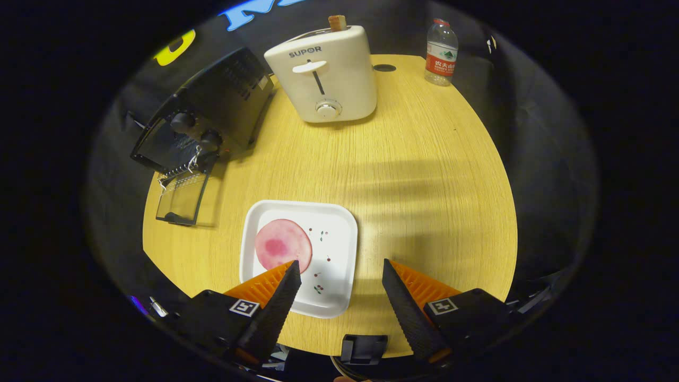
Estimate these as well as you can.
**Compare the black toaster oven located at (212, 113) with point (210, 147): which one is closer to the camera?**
the black toaster oven located at (212, 113)

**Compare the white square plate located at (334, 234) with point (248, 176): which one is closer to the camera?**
the white square plate located at (334, 234)

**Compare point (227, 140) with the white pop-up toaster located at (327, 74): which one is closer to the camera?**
the white pop-up toaster located at (327, 74)

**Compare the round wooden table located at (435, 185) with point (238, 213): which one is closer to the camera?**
the round wooden table located at (435, 185)

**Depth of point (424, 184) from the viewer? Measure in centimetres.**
approx. 18.8cm

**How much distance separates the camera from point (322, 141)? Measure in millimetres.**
approx. 245mm

